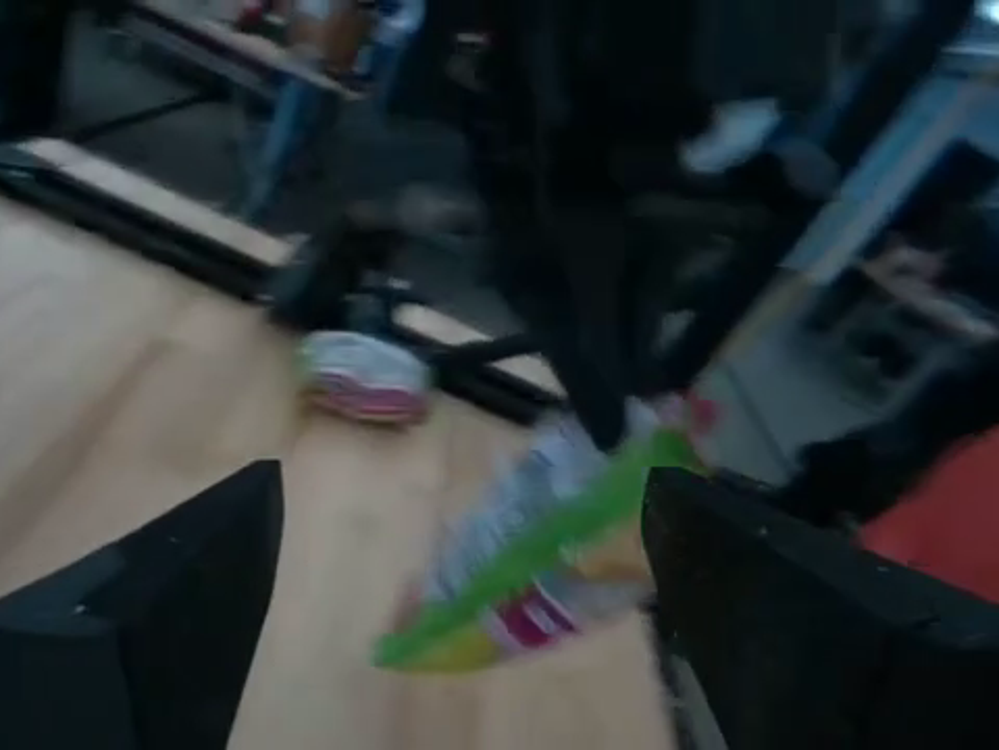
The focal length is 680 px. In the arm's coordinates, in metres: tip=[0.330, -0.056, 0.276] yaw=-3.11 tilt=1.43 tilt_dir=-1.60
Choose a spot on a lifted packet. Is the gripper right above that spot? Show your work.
Lifted packet: pixel (544, 553)
Spot straight below the gripper: below the image
Gap right in the image ≈ 0.058 m
Gap up in the image ≈ 0.068 m
Image right, in the arm's axes = (cos(yaw), sin(yaw)) = (cos(-3.11), sin(-3.11)) = (-1.000, -0.032)
Image up, in the arm's axes = (-sin(yaw), cos(yaw)) = (0.032, -1.000)
Move = gap right × image right + gap up × image up = 0.058 × (-1.000, -0.032) + 0.068 × (0.032, -1.000) = (-0.056, -0.070) m
New position = tip + move = (0.330, -0.056) + (-0.056, -0.070) = (0.274, -0.126) m
Distance to move = √((-0.056)² + (-0.070)²) = 0.090 m
Lined up (within 0.02 m)? 0.090 ≥ 0.02, so no
